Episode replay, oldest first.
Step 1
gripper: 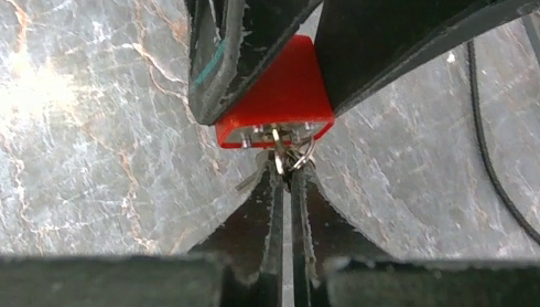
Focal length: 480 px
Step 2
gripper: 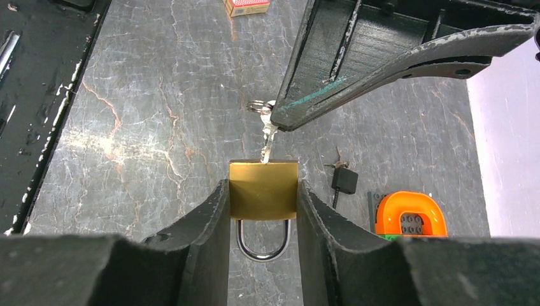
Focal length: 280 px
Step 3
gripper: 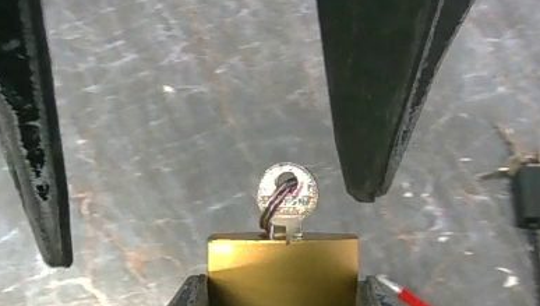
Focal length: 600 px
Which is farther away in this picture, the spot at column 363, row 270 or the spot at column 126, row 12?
the spot at column 126, row 12
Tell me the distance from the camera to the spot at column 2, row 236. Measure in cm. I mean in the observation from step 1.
25.4 cm
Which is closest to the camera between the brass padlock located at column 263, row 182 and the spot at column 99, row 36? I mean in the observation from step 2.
the brass padlock located at column 263, row 182
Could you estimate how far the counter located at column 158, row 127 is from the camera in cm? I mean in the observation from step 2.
33.5 cm
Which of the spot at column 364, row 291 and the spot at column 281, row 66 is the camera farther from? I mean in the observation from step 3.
the spot at column 281, row 66
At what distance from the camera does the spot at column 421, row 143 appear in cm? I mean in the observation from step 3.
35.3 cm
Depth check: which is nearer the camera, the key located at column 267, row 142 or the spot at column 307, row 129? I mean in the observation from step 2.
the key located at column 267, row 142
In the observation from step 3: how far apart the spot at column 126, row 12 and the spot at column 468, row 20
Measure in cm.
21.9 cm
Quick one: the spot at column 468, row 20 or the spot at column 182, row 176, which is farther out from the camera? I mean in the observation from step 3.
the spot at column 468, row 20
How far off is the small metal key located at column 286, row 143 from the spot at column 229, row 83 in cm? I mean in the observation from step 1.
3.6 cm
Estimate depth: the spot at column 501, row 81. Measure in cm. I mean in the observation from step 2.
58.5 cm
